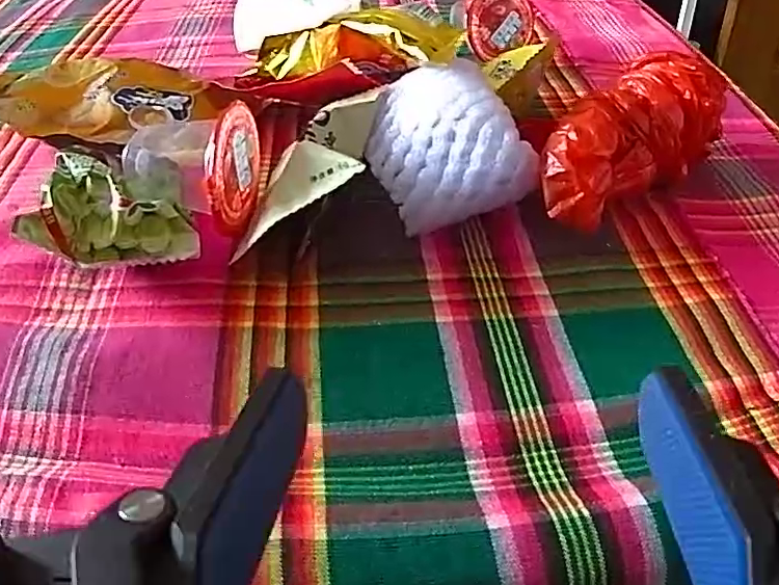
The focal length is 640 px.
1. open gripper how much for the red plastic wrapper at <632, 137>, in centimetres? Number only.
4.4
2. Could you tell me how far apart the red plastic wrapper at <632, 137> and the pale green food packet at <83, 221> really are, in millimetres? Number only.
199
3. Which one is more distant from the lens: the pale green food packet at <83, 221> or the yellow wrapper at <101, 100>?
yellow wrapper
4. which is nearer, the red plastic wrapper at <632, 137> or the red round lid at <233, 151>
red round lid
